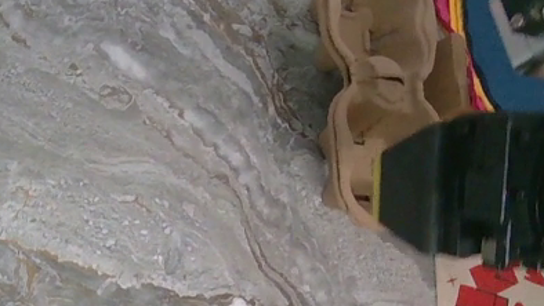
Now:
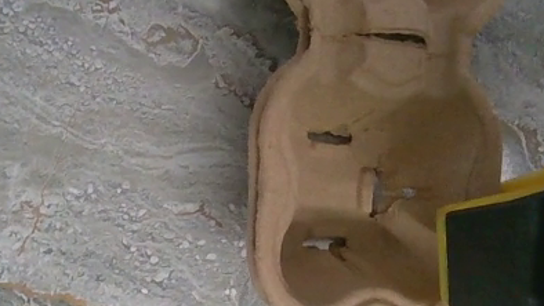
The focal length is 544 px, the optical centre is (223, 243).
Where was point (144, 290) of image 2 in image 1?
[98, 251]
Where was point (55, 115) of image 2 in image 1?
[41, 134]
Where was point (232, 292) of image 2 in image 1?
[159, 258]
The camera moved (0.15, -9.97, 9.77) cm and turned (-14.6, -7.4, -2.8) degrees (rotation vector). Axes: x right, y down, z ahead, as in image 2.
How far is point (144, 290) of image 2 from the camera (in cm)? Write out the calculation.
In image 1: (98, 251)
Lens distortion: small
With the camera's turn undone = (98, 251) rotated by (14.6, 7.4, 2.8) degrees = (171, 106)
Disparity in y = 106 - 290 = -184 px
Pixels from centre = 106 - 243 = -137 px
Depth = (focal length * move down - pixels from centre * move ahead) / disparity = (544 * (-9.97) - (-137) * 9.77) / (-184) = (-5423.68 - (-1338.49)) / (-184) = -4085.19 / (-184) = 22.2 cm
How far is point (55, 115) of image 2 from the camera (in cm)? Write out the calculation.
In image 1: (41, 134)
Lens distortion: small
With the camera's turn undone = (41, 134) rotated by (14.6, 7.4, 2.8) degrees = (113, -23)
Disparity in y = -23 - 115 = -138 px
Pixels from centre = -23 - 243 = -266 px
Depth = (focal length * move down - pixels from centre * move ahead) / disparity = (544 * (-9.97) - (-266) * 9.77) / (-138) = (-5423.68 - (-2598.82)) / (-138) = -2824.86 / (-138) = 20.5 cm
